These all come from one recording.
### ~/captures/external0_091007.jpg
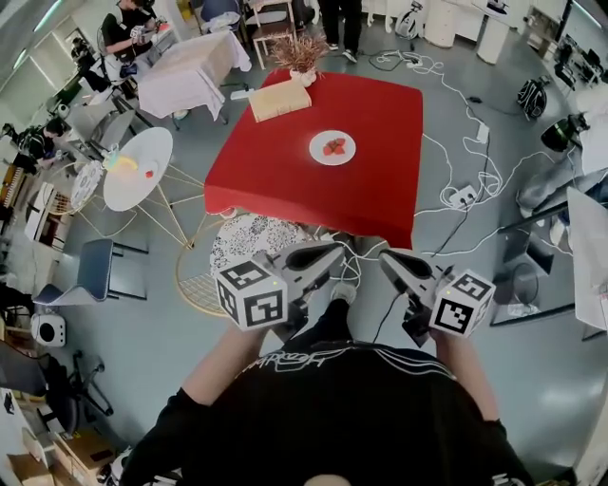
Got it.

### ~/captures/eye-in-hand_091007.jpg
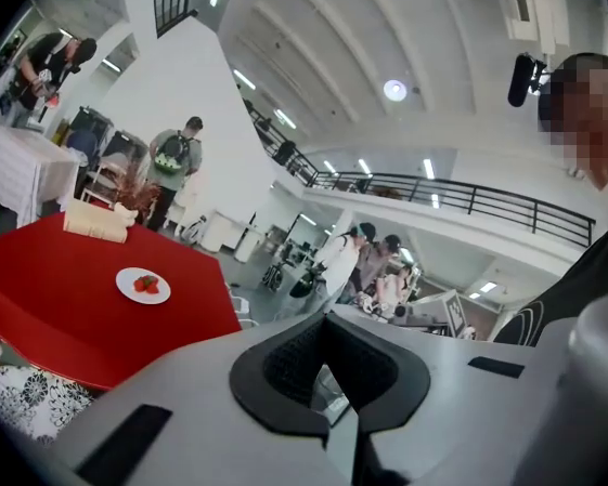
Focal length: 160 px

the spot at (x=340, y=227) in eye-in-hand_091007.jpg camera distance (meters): 4.0
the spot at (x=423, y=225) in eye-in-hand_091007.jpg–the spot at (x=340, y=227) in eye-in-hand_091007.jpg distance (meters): 1.9
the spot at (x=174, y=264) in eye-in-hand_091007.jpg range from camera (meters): 0.6
